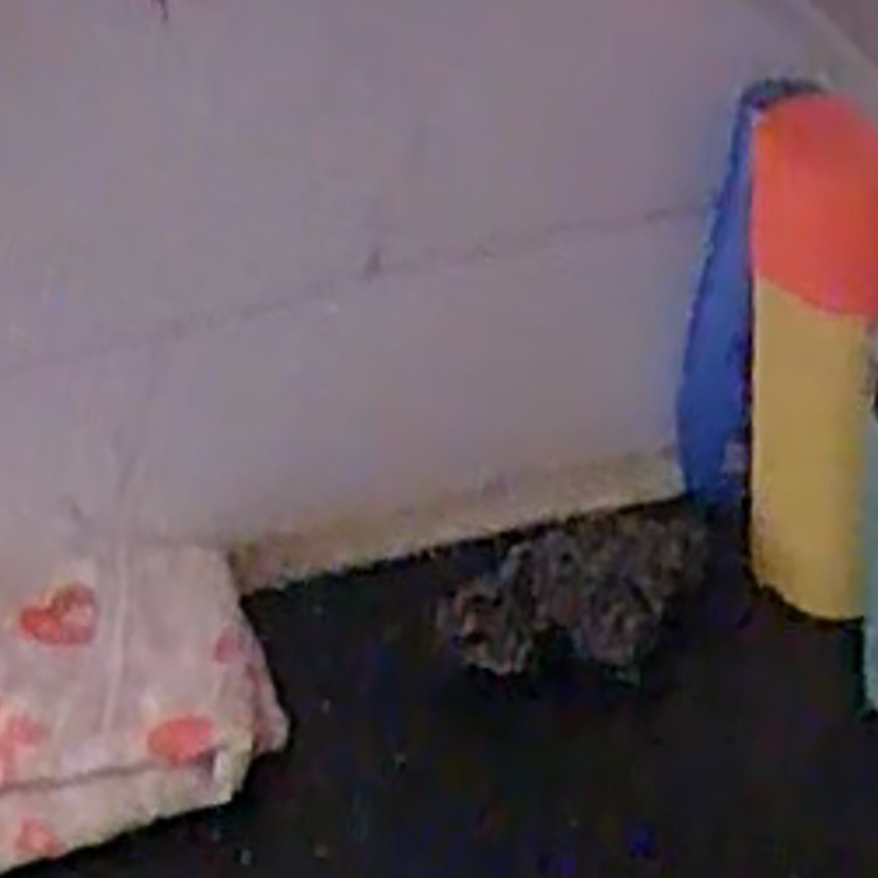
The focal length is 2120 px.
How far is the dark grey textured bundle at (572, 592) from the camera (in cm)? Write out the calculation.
Edge pixels: (438, 609), (698, 580)
Physical size ≈ 10.0 cm
Size in pixels = √((698 − 438)² + (609 − 580)²) = 262 px
Depth = focal length × physical size ÷ size in pixels = 2120 × 10.0 ÷ 262 = 80.9 cm
